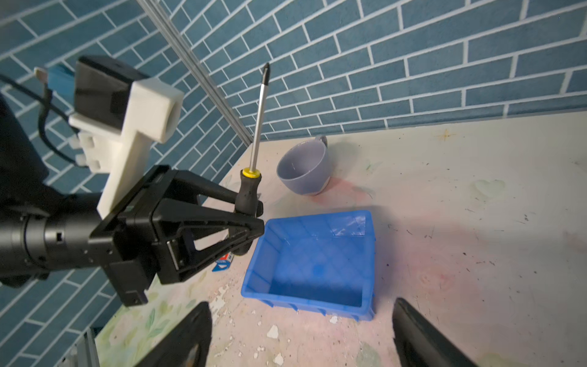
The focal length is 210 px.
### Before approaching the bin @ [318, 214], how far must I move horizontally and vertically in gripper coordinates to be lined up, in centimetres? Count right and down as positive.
(4.0, 10.8)

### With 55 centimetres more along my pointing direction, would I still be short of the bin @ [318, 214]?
no

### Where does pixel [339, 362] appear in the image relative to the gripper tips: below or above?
below

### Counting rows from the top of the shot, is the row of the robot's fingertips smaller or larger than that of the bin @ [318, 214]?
larger

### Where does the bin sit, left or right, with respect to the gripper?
right

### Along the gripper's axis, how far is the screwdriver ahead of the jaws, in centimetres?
10.6

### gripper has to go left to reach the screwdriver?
yes

